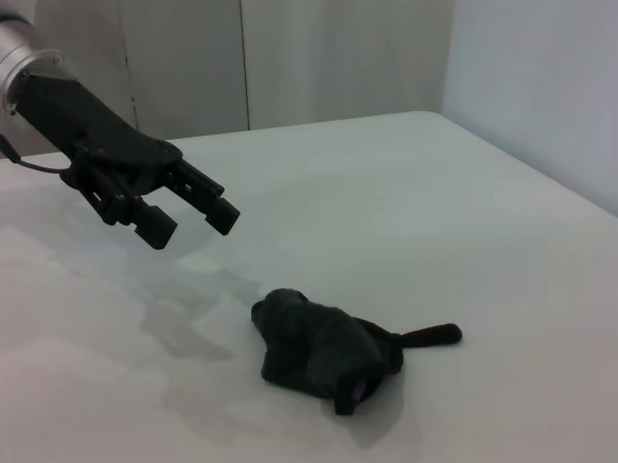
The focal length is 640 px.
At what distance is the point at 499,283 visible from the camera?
0.496m

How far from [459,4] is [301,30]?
75.1 centimetres

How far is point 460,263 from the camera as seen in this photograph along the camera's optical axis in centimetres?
52.1

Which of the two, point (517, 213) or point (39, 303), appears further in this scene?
point (517, 213)

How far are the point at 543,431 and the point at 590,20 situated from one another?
1.369 feet

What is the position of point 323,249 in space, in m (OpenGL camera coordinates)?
(0.012, -0.015, -0.534)

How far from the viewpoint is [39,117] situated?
1.338ft

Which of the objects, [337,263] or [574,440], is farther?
[337,263]

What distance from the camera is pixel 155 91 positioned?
1.801m

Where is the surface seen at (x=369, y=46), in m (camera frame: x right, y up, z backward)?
(0.116, 0.357, -1.239)

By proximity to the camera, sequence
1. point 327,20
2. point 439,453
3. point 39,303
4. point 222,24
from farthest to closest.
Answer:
point 222,24, point 327,20, point 39,303, point 439,453

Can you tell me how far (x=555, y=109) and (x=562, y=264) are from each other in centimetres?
21.5

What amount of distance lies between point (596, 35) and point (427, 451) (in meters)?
0.445

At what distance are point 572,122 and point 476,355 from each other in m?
0.336

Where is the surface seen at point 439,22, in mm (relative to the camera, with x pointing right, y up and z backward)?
(208, 333, -1030)

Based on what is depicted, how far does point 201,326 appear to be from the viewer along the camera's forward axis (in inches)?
17.25

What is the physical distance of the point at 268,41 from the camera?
5.587 ft

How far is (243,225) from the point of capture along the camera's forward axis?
0.568 m

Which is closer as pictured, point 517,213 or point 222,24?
point 517,213

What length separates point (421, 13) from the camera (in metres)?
1.069

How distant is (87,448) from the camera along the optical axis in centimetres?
34.4

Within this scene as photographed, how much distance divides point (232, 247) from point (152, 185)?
13.2cm

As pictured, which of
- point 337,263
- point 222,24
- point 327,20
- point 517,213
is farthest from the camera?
point 222,24
